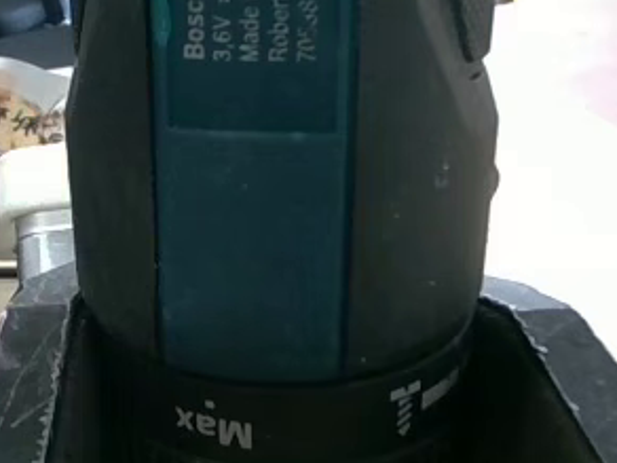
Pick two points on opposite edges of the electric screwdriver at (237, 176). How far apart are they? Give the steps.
Physical size ≈ 3.6 cm
Endpoints: (70, 176), (495, 176)
Size in the image = 495 - 70 = 425 px
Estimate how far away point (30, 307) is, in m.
0.08
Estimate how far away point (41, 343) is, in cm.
7.1
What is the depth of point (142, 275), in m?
0.07
